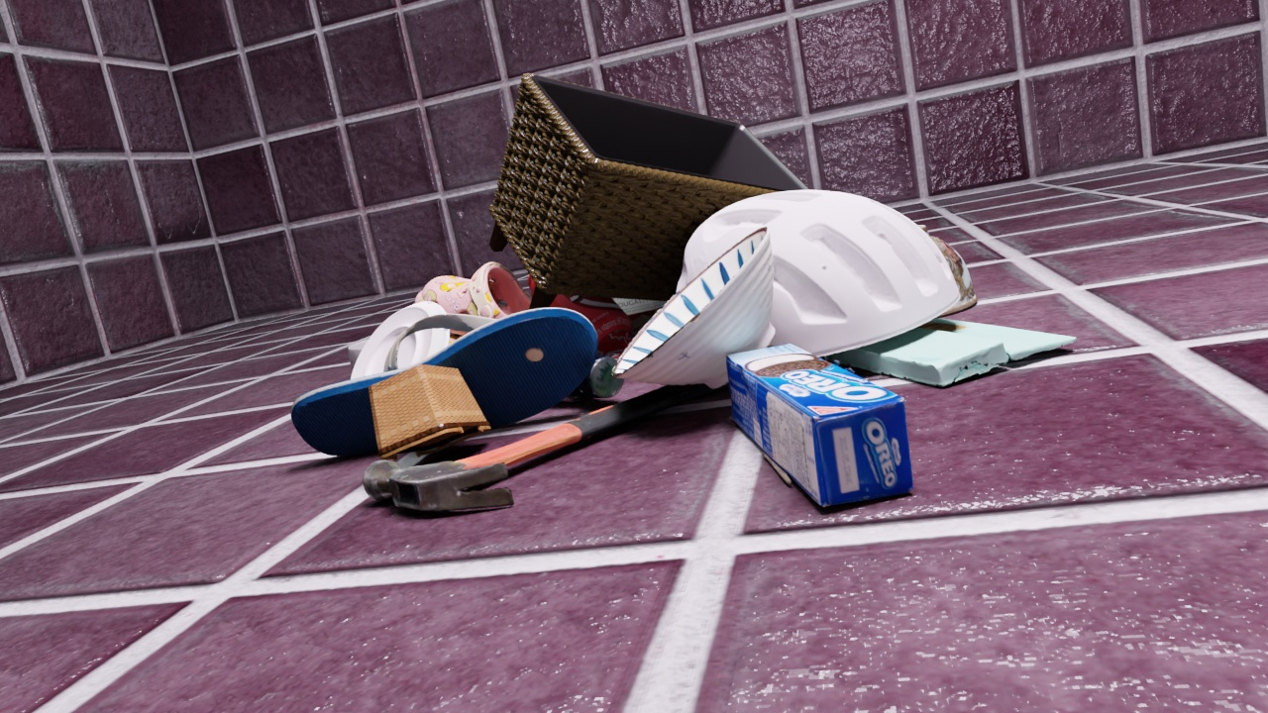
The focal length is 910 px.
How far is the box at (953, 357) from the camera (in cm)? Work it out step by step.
Opposite edges: (834, 359), (1074, 338)
Actual span ≈ 21.3 cm
Span in pixels = √((1074 - 834)² + (359 - 338)²) = 241 px
Distance = focal length · actual span / span in pixels = 910 · 21.3 / 241 = 80.4 cm
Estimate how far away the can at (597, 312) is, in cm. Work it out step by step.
Opposite edges: (557, 295), (618, 353)
Actual span ≈ 10.2 cm
Span in pixels = √((618 - 557)² + (353 - 295)²) = 84 px
Distance = focal length · actual span / span in pixels = 910 · 10.2 / 84 = 110.5 cm
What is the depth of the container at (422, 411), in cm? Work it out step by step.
Opposite edges: (375, 440), (481, 409)
Actual span ≈ 9.2 cm
Span in pixels = √((481 - 375)² + (440 - 409)²) = 110 px
Distance = focal length · actual span / span in pixels = 910 · 9.2 / 110 = 76.1 cm
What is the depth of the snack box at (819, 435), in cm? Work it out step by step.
Opposite edges: (733, 418), (906, 418)
Actual span ≈ 11.6 cm
Span in pixels = 906 - 733 = 173 px
Distance = focal length · actual span / span in pixels = 910 · 11.6 / 173 = 61.0 cm
